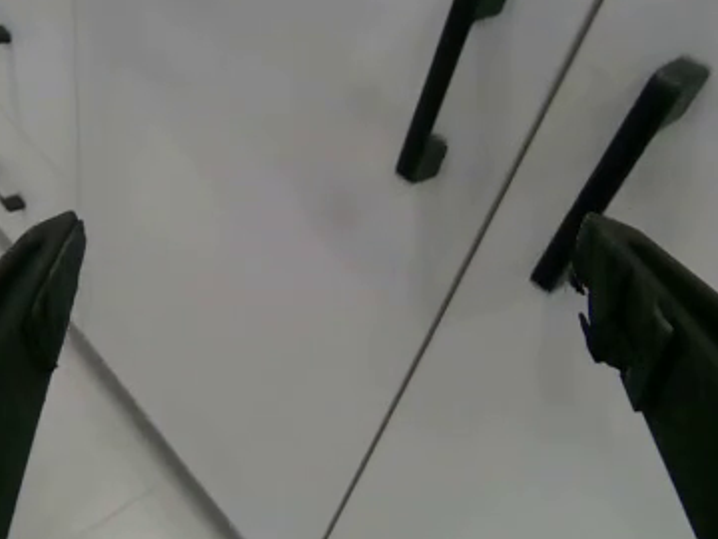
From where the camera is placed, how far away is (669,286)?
104 millimetres

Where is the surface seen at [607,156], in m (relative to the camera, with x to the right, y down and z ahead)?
(0.081, -0.037, 0.225)

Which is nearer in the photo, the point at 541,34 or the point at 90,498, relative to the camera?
the point at 541,34

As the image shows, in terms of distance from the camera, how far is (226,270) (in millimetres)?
472

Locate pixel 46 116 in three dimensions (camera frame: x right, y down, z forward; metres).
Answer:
(-0.309, -0.150, 0.605)

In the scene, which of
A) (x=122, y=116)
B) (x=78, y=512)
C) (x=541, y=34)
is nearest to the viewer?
(x=541, y=34)

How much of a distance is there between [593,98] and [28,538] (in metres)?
0.709

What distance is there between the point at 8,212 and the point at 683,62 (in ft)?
2.591

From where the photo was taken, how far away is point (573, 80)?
0.249 meters

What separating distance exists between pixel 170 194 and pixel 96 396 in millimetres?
430

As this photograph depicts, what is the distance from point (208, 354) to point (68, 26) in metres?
0.298

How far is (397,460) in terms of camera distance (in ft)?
1.338

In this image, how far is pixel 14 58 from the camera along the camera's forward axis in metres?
0.612

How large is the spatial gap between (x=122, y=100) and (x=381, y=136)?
0.875 ft

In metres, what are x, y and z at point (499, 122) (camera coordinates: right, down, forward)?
(0.056, -0.061, 0.276)

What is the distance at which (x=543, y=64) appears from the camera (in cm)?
25.4

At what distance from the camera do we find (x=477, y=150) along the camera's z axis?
0.289m

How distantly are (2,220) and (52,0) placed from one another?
15.81 inches

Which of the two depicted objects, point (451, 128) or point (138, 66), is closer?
point (451, 128)

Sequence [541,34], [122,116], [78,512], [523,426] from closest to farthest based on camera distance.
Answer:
[541,34] → [523,426] → [122,116] → [78,512]

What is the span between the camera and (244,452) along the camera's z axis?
1.829ft

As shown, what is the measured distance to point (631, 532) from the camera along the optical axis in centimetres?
30.4

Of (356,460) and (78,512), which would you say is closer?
(356,460)
